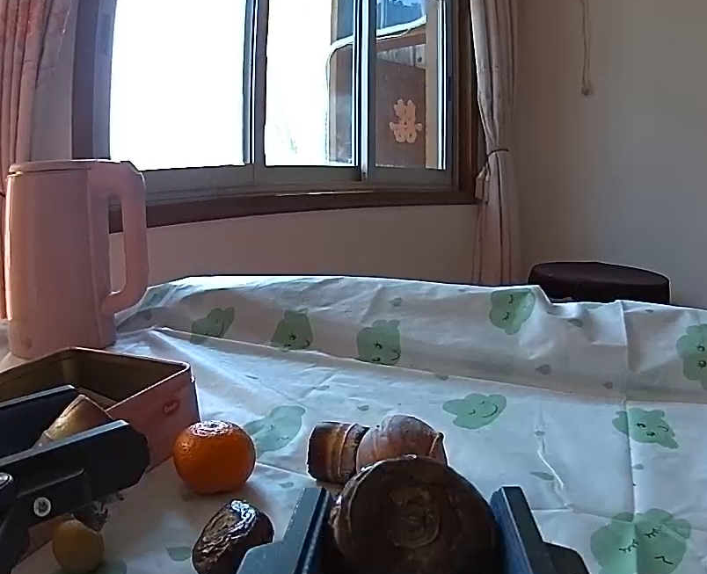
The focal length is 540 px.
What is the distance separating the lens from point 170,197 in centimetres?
143.9

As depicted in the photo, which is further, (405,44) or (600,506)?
(405,44)

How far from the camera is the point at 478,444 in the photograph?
12.61 inches

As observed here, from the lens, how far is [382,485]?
0.102 meters

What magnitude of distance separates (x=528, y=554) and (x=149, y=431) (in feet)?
0.892

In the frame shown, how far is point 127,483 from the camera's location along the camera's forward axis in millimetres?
133

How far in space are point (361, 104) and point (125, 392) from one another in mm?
1812

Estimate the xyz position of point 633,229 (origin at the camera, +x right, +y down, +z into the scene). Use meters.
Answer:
(1.296, -0.302, 2.282)

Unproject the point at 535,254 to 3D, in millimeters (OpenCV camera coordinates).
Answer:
(907, -178, 2614)

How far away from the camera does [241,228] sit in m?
1.587

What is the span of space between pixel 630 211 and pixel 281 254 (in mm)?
1638

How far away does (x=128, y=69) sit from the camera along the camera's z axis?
4.399 ft

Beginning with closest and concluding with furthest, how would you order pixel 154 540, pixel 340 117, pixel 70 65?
pixel 154 540 < pixel 70 65 < pixel 340 117

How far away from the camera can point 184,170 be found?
148.1 centimetres

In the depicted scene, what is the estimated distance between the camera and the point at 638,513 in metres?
0.227

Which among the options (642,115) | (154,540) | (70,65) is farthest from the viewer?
(642,115)

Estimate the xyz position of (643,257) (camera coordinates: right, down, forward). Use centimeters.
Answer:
(134.0, -17.4, 226.5)

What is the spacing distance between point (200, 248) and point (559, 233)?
178.6cm

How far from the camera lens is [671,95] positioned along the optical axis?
2.071 m

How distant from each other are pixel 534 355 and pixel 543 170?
2.352 m

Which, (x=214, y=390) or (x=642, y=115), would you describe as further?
(x=642, y=115)

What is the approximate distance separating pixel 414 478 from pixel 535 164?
2.706m

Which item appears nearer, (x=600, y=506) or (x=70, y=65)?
(x=600, y=506)
